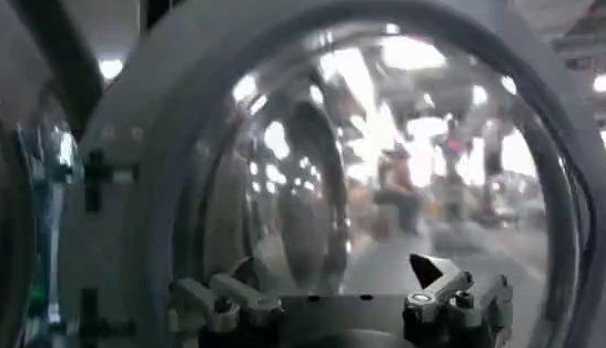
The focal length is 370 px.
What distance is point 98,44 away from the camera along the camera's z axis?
0.321 meters

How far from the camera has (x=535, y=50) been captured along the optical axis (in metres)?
0.296

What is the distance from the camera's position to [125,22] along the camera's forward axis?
356mm

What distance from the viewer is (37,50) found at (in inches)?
11.13
